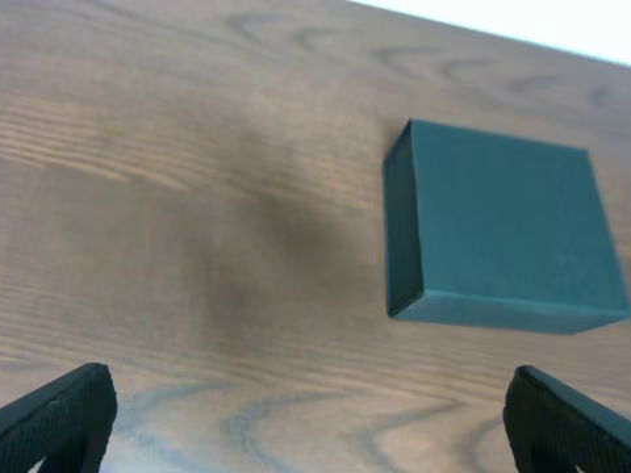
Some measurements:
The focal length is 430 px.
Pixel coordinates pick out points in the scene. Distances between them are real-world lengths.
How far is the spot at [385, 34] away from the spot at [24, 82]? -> approx. 44.0 cm
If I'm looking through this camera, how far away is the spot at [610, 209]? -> approx. 53.7 cm
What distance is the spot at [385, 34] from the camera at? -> approx. 58.2 cm
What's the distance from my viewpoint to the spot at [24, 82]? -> approx. 43.5 cm
